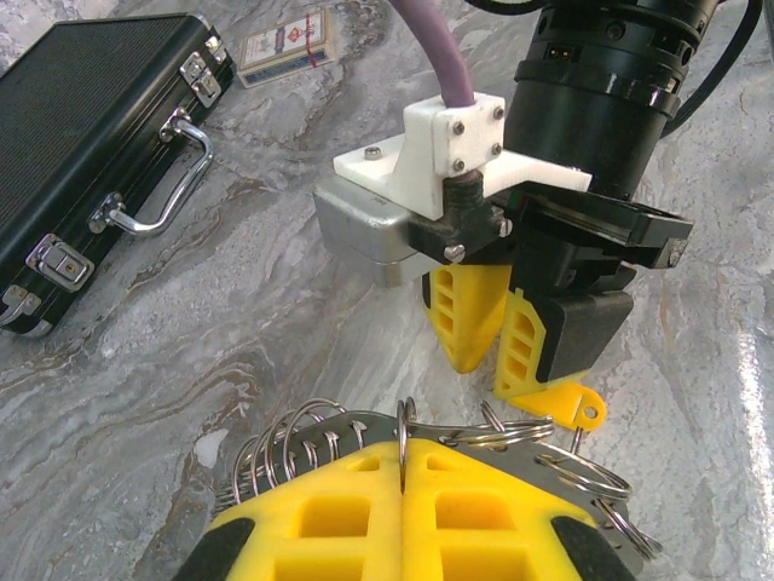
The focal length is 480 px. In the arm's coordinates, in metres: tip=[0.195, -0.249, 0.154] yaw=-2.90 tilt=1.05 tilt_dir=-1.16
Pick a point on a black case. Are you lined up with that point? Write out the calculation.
Black case: at (94, 126)
Where the gripper would land, going straight down: (487, 541)
Gap right in the picture ≈ -0.253 m
Gap up in the picture ≈ 0.270 m
Picture right, in the arm's axes = (cos(yaw), sin(yaw)) = (cos(-2.90), sin(-2.90)) = (-0.971, -0.239)
Picture up, in the arm's axes = (-sin(yaw), cos(yaw)) = (0.239, -0.971)
Move = gap right · picture right + gap up · picture up = -0.253 · (-0.971, -0.239) + 0.270 · (0.239, -0.971) = (0.310, -0.202) m
New position = tip + move = (0.195, -0.249) + (0.310, -0.202) = (0.505, -0.451) m
Distance to move = √(0.310² + (-0.202)²) = 0.370 m
Lined up (within 0.02 m)? 0.370 ≥ 0.02, so no
